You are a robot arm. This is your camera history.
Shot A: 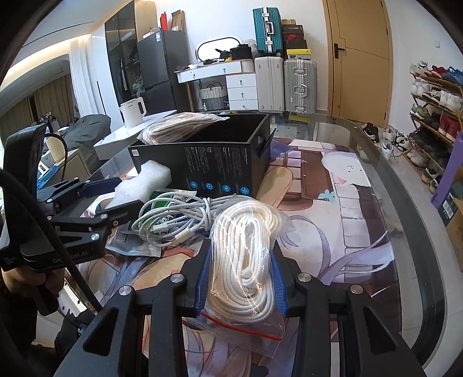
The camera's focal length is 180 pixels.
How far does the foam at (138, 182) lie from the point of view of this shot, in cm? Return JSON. {"result_cm": 18}
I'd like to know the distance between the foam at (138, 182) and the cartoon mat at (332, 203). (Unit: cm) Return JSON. {"result_cm": 22}
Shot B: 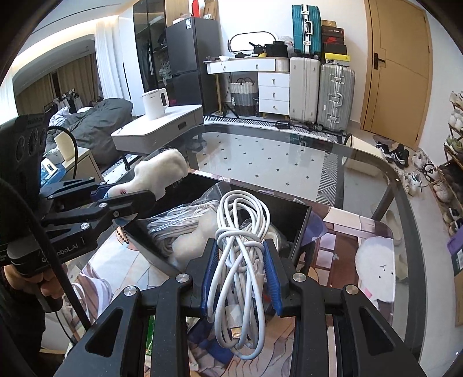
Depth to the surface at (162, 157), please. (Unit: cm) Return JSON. {"result_cm": 14}
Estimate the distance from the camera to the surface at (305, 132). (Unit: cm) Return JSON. {"result_cm": 160}
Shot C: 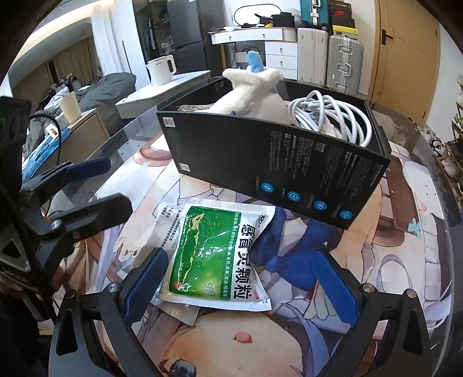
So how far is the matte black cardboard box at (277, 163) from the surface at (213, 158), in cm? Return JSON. {"result_cm": 5}
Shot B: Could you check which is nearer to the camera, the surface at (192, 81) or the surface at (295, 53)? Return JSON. {"result": "surface at (295, 53)"}
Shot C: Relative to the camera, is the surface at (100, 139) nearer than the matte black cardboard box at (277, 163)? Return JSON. {"result": false}
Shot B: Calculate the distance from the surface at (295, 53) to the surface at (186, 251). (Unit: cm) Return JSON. {"result_cm": 194}
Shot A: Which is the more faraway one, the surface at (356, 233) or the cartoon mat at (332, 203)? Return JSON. {"result": "cartoon mat at (332, 203)"}
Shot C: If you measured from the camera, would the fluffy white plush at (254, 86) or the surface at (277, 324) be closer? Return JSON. {"result": "surface at (277, 324)"}
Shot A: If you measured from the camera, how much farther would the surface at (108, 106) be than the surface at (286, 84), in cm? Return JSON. {"result_cm": 70}
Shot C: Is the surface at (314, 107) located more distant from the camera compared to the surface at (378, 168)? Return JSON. {"result": true}
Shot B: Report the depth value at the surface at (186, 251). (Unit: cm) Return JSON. {"result_cm": 17}
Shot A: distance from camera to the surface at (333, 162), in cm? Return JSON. {"result_cm": 26}
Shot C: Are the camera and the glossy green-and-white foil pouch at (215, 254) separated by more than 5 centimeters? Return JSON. {"result": true}
